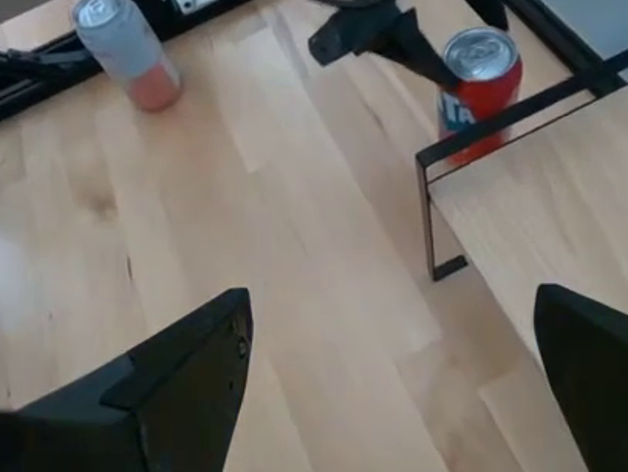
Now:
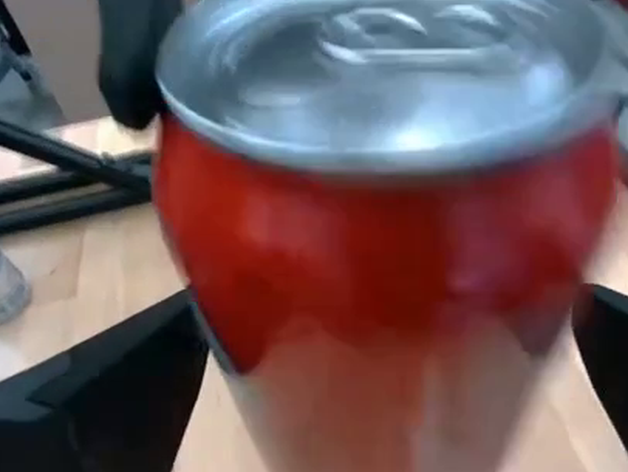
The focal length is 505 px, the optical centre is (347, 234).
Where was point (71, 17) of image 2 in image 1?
out of view
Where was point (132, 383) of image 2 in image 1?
on the gripper
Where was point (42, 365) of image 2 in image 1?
on the gripper
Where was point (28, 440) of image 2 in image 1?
on the gripper
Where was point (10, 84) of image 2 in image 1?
out of view
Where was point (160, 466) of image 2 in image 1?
on the gripper
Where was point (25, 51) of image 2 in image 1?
out of view
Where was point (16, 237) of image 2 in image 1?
out of view
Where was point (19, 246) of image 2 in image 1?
out of view
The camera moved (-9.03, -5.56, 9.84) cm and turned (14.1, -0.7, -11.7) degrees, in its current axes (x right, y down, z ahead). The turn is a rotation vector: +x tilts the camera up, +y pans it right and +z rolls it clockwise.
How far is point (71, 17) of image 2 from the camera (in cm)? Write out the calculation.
Same point in image 1: out of view, so can't triangulate
Estimated depth ≈ 161.2 cm
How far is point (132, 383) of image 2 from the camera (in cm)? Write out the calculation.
Same point in image 1: it moves with the camera, so can't triangulate
Estimated depth ≈ 7.6 cm
